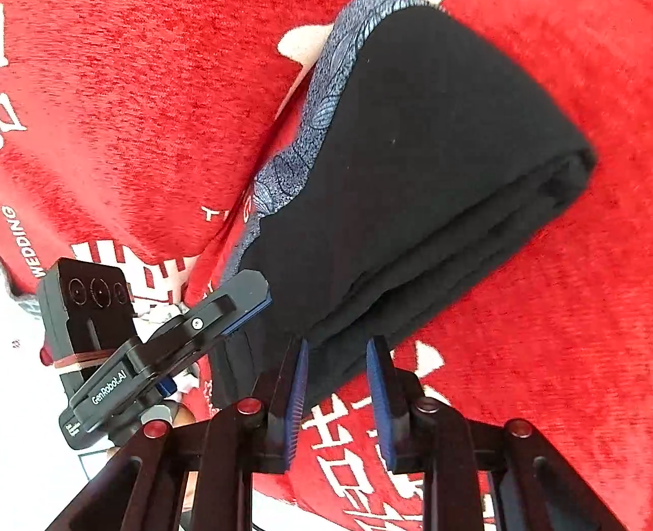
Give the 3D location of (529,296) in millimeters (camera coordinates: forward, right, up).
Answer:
(115, 88, -14)

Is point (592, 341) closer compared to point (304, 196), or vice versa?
point (592, 341)

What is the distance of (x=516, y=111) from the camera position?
101mm

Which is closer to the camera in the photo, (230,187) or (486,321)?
(486,321)

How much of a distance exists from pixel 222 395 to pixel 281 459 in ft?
1.614

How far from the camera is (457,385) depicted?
0.150m

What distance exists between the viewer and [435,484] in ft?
0.166

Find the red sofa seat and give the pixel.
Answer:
[647,175]

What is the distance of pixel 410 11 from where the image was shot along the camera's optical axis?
135 mm

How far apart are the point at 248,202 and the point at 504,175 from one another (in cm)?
31.1

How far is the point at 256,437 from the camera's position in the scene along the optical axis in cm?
7.1

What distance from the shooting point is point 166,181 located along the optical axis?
34.0 cm

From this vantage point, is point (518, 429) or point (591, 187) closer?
point (518, 429)

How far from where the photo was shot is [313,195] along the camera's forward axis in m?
0.231

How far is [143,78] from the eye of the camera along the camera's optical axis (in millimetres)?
214

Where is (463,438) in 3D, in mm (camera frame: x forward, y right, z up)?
(62, 33, -42)

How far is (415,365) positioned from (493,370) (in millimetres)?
52

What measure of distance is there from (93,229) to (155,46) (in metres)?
0.367
